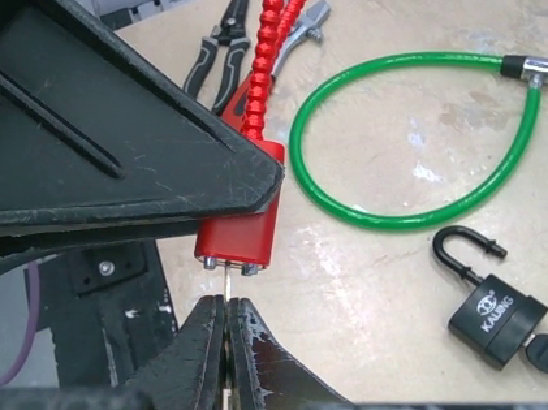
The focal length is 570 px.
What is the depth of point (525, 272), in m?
0.442
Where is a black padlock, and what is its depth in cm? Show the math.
Pixel: (495, 320)
Edges: (456, 333), (516, 290)
Size in the image = sqrt((516 - 456)^2 + (333 - 290)^2) = 74 px
Real size: about 5.4 cm
Distance = focal length * real size / size in the image = 570 * 5.4 / 74 = 41.6 cm
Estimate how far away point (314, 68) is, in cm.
57.9
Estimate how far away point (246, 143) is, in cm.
13.0
